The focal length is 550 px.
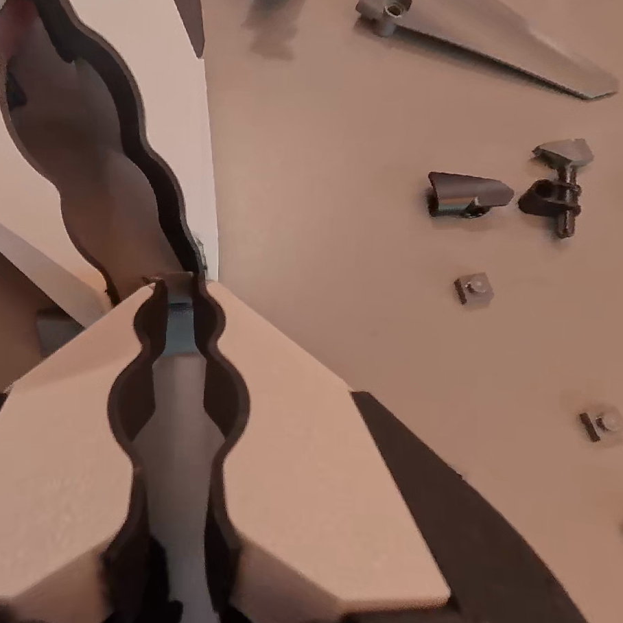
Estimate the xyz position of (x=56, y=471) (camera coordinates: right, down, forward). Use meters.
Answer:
(-0.036, 0.023, 0.071)

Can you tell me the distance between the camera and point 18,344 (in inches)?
6.09

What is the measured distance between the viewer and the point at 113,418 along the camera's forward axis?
0.274ft

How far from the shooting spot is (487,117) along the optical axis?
0.205 meters

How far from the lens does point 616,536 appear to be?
159 mm

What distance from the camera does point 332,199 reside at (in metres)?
0.187

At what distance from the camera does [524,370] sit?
0.173 metres

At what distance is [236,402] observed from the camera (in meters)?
0.096

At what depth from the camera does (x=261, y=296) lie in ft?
0.563

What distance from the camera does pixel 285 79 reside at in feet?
0.669

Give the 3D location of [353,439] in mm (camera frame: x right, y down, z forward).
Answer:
(5, 20, 88)

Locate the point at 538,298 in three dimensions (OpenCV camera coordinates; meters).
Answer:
(0.062, -0.003, 0.182)
